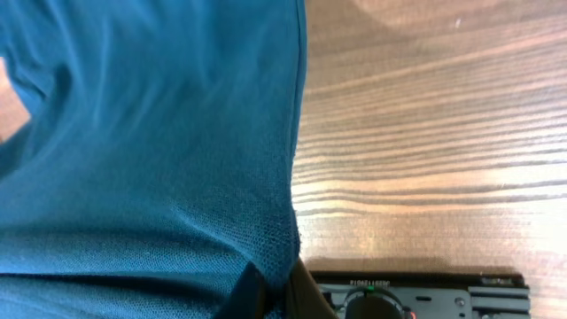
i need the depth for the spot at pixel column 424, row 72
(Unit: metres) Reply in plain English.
The spot at pixel column 424, row 72 has a depth from the camera of 0.252 m.
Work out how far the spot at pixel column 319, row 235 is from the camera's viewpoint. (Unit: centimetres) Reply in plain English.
Looking through the camera, the spot at pixel column 319, row 235 is about 35.8 cm away.
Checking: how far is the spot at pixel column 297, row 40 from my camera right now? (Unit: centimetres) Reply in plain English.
The z-distance from the camera to the spot at pixel column 297, row 40 is 26.5 cm.
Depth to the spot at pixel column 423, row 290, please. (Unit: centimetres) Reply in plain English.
The estimated depth of the spot at pixel column 423, row 290 from the camera is 30.5 cm.
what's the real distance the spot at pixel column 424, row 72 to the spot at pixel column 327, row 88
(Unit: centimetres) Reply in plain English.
The distance from the spot at pixel column 424, row 72 to the spot at pixel column 327, row 88 is 8.8 cm.
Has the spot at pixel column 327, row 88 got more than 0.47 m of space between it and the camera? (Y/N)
N
